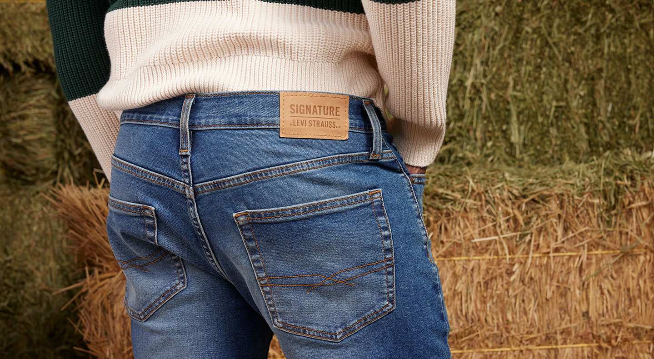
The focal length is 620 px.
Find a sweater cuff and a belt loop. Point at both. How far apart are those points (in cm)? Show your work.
Sweater cuff: pixel (416, 142), depth ≈ 80.7 cm
Belt loop: pixel (185, 126), depth ≈ 66.3 cm
Gap in the image plane ≈ 27.0 cm
Depth gap = 80.7 − 66.3 = 14.4 cm
Straight-line distance = √(gap in the image plane² + depth gap²) = √(27.0² + 14.4²) = 30.6 cm
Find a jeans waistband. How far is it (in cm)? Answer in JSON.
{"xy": [241, 112], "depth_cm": 65.3}
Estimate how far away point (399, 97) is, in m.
0.719
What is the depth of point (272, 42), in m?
0.683
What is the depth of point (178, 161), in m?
0.661
